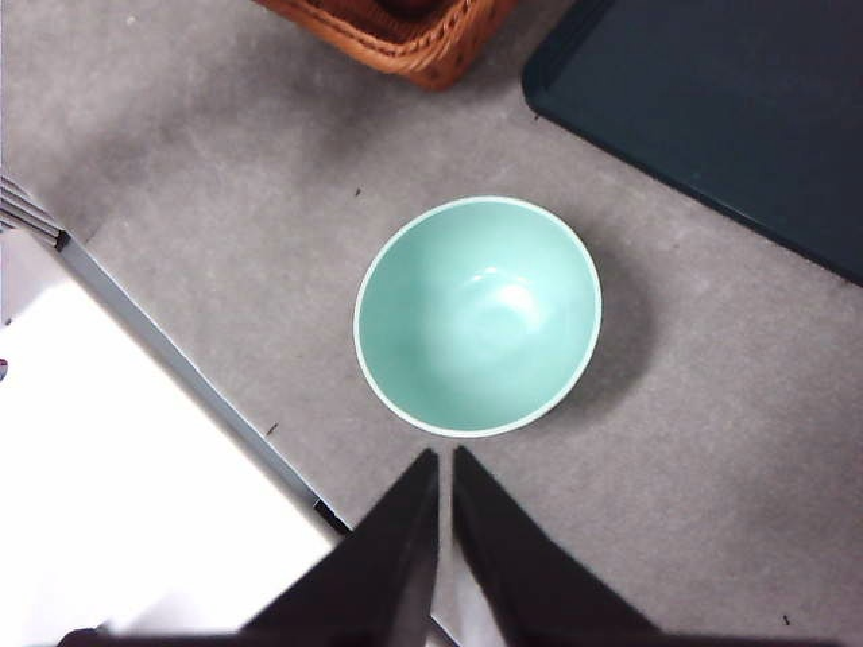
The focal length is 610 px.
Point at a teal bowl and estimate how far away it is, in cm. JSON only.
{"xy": [479, 314], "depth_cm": 34.4}
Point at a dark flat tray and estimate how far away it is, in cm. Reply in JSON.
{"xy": [715, 121], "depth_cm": 33.9}
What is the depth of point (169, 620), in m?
0.34
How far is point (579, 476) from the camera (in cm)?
30.5
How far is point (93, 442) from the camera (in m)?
0.39
